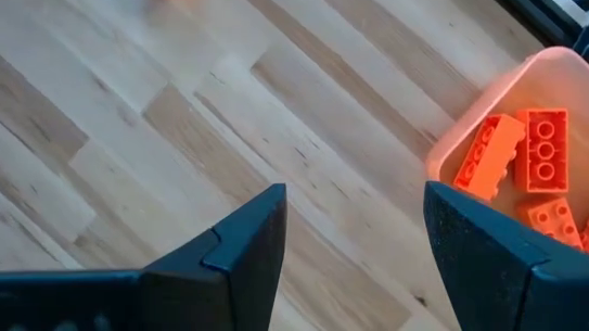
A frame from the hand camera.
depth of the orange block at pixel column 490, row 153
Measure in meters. Around 0.266 m
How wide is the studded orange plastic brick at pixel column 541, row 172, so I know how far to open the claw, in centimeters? Around 3.7 cm
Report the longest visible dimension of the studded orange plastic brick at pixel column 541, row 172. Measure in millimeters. Around 66 mm
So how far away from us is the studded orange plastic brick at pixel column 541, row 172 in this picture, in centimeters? Around 27.9 cm
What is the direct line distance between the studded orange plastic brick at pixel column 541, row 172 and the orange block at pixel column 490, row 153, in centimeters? Around 5.1 cm
